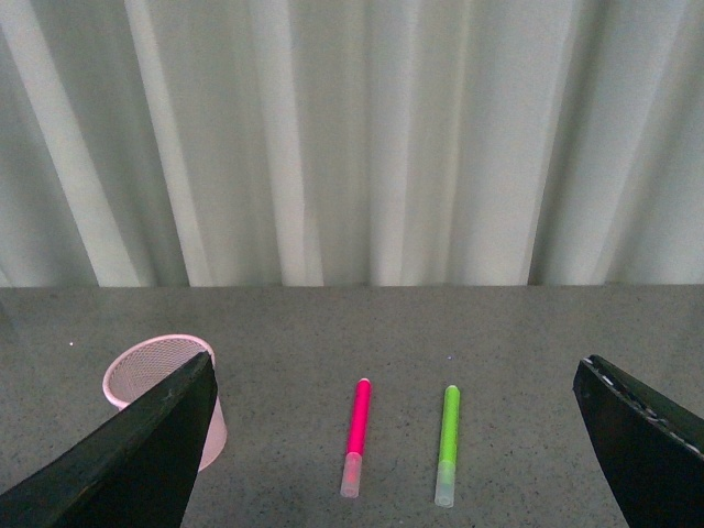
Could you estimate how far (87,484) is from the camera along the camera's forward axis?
0.202ft

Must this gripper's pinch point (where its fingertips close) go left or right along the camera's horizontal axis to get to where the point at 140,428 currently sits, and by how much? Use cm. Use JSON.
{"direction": "left", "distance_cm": 4.3}

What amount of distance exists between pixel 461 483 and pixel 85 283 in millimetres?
660

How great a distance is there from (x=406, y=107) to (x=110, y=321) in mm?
488

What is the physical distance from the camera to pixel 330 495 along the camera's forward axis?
37.6 centimetres

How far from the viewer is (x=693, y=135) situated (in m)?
0.563

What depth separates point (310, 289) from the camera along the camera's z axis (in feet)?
2.173

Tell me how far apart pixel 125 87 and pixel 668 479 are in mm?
669

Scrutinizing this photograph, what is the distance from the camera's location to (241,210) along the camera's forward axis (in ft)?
2.151

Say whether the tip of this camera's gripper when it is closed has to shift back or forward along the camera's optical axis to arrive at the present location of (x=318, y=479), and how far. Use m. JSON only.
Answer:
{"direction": "forward", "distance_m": 0.289}

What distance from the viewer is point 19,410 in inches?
18.36

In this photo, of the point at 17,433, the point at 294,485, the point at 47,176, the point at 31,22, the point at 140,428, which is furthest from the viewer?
the point at 47,176

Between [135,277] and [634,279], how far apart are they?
78.8 cm

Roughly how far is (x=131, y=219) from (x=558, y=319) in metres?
0.624

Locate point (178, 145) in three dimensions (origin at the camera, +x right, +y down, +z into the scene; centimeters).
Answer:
(-21.8, -15.5, 54.8)

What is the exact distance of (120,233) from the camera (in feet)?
2.077

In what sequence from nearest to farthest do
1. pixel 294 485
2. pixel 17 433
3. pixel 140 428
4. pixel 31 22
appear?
pixel 140 428 → pixel 294 485 → pixel 17 433 → pixel 31 22

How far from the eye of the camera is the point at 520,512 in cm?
35.8

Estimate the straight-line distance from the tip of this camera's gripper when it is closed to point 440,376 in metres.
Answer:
0.420

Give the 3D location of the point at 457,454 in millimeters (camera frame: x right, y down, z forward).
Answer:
(98, 173, 407)

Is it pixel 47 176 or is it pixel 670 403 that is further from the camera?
pixel 47 176

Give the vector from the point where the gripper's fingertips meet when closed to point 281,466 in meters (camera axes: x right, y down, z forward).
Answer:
(-0.073, 0.160, 0.301)

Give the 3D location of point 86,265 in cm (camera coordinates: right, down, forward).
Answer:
(-42.7, -0.6, 69.8)

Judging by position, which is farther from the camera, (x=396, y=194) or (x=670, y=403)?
(x=396, y=194)

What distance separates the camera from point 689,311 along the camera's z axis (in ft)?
1.955

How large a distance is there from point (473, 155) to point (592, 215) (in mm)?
188

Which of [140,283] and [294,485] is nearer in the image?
[294,485]
